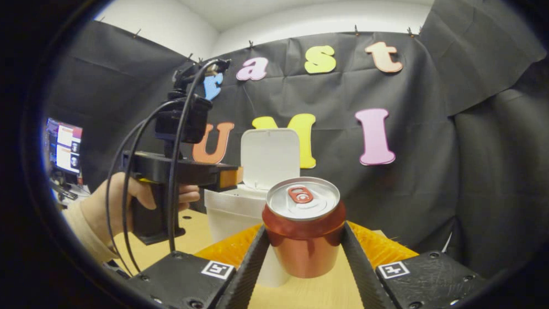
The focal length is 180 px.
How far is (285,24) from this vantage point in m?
1.25

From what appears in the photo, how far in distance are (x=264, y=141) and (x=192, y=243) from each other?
21.66 inches

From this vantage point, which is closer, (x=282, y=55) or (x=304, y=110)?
(x=304, y=110)

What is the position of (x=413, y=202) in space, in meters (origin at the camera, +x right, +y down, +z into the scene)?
(0.605, 0.259, 0.574)

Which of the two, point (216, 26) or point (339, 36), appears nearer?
point (339, 36)

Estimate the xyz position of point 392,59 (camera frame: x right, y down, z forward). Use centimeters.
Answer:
(61.8, -60.0, 66.6)

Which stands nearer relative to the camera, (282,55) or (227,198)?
(227,198)

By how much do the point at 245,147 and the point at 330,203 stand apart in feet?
1.47

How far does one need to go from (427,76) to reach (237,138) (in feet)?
3.73

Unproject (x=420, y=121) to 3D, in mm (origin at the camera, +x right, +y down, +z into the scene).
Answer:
(665, -169, 588)

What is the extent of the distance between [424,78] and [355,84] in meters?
0.40

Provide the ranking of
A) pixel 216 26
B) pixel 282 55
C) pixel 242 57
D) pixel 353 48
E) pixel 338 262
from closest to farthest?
1. pixel 338 262
2. pixel 353 48
3. pixel 282 55
4. pixel 242 57
5. pixel 216 26

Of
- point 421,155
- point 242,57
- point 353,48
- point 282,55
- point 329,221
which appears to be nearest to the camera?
point 329,221

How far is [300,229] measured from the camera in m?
0.11

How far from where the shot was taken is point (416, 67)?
588mm

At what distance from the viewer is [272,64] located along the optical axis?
1.01 metres

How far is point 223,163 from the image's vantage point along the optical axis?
3.227 feet

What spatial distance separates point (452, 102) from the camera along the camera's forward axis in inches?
17.98

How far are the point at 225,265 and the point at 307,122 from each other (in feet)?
2.73

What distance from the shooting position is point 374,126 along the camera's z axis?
2.253 ft

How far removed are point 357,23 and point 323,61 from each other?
0.51 m

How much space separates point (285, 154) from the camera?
1.603 feet

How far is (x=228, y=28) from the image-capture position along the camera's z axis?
1644mm
